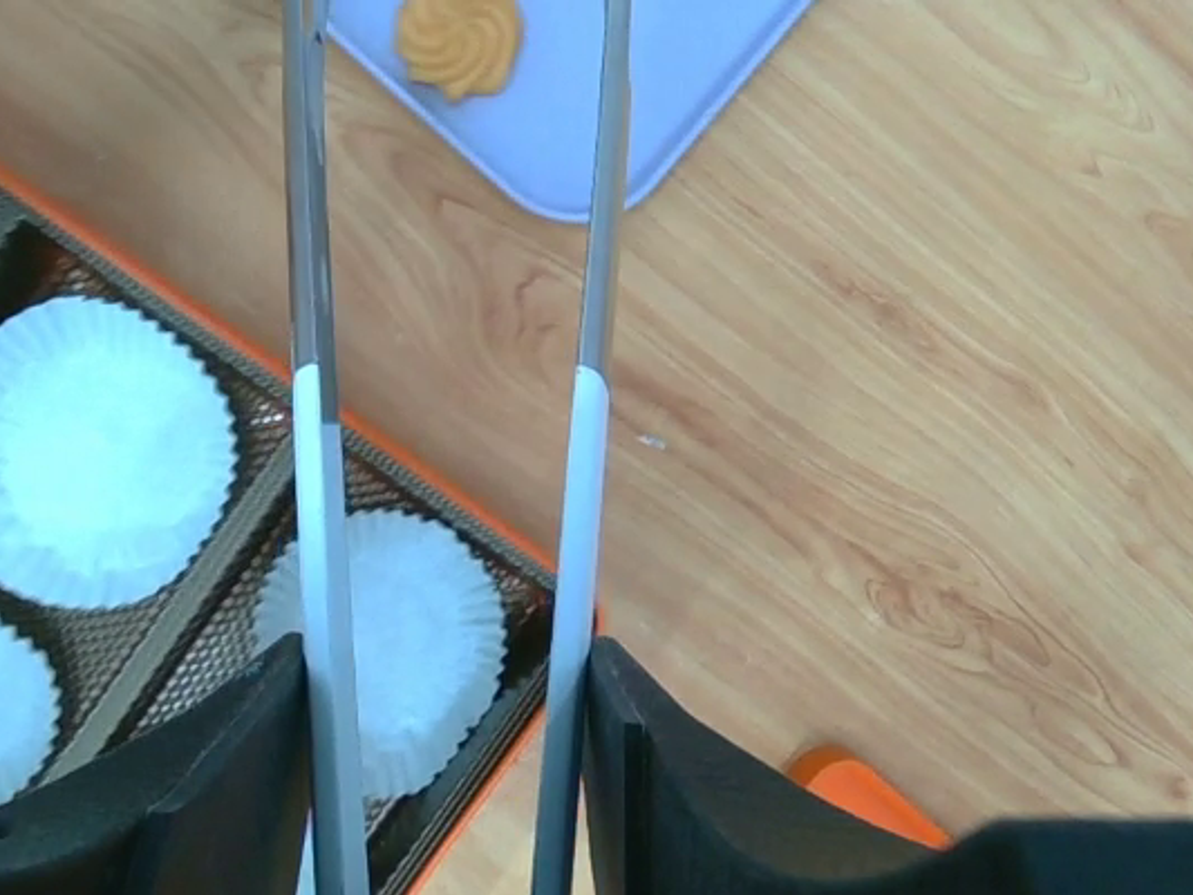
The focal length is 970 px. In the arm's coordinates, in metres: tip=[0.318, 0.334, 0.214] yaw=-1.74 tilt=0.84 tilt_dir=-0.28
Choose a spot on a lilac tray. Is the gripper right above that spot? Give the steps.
Lilac tray: pixel (520, 133)
Spot straight below the gripper: (407, 574)
Error right in the picture ≈ 0.039 m
Error up in the picture ≈ 0.149 m
Picture right, in the arm's axes = (cos(yaw), sin(yaw)) = (cos(-1.74), sin(-1.74)) = (-0.168, -0.986)
Picture up, in the arm's axes = (-sin(yaw), cos(yaw)) = (0.986, -0.168)
Move = error right × picture right + error up × picture up = 0.039 × (-0.168, -0.986) + 0.149 × (0.986, -0.168) = (0.140, -0.063) m
Goal = tip + move = (0.318, 0.334) + (0.140, -0.063) = (0.458, 0.271) m
Length of the move = √(0.140² + (-0.063)²) = 0.154 m
Lined up (within 0.02 m)? 0.154 ≥ 0.02, so no
